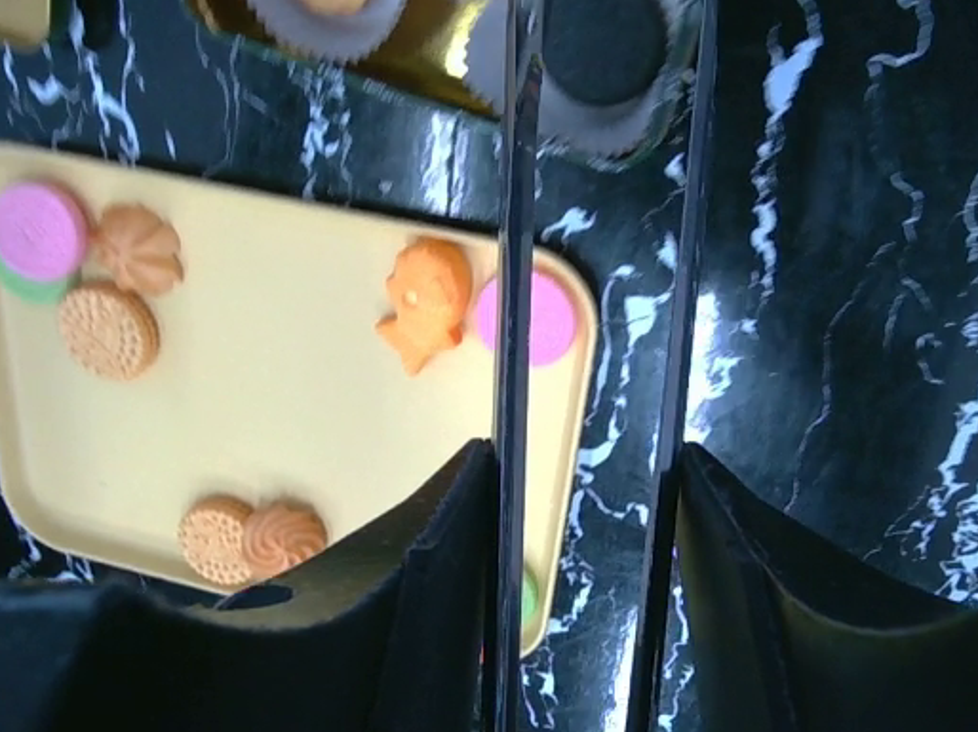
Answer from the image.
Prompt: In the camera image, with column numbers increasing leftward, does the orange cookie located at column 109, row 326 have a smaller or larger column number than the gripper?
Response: larger

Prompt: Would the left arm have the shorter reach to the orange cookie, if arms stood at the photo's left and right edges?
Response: yes

